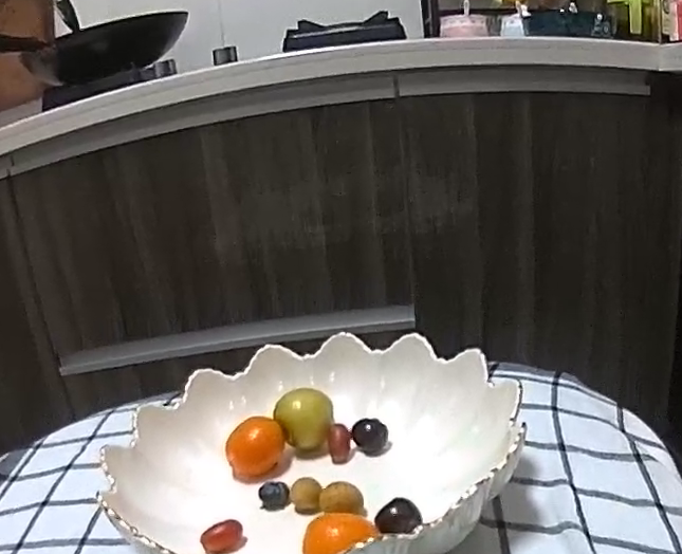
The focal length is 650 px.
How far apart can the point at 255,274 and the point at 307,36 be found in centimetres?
40.7

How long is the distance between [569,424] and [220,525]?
0.271m

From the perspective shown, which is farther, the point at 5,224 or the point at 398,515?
the point at 5,224

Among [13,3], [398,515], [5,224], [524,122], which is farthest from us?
[13,3]

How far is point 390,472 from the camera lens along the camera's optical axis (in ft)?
1.450

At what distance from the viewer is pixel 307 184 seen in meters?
0.914

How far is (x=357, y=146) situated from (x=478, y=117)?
16.7 centimetres

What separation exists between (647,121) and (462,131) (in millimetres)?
267

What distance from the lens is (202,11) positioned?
1356mm

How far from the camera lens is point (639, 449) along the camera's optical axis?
16.35 inches

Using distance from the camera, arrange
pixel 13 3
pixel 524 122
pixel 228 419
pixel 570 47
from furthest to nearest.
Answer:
pixel 13 3, pixel 524 122, pixel 570 47, pixel 228 419

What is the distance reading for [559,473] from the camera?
1.358 feet

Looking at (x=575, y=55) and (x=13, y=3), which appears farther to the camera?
(x=13, y=3)

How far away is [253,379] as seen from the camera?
0.530 meters

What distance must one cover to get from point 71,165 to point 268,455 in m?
0.653

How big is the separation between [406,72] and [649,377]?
60.6 cm

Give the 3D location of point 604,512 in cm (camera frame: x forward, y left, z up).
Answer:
(36.4, -16.4, -14.2)

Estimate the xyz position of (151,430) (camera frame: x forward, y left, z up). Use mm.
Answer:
(464, 143, -107)

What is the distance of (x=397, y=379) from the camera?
1.670ft

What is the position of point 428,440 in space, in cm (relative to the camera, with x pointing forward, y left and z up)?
(46.2, -6.4, -11.9)

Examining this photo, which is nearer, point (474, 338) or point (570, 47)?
point (570, 47)

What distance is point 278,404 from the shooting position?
1.592 ft

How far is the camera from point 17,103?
1387 millimetres
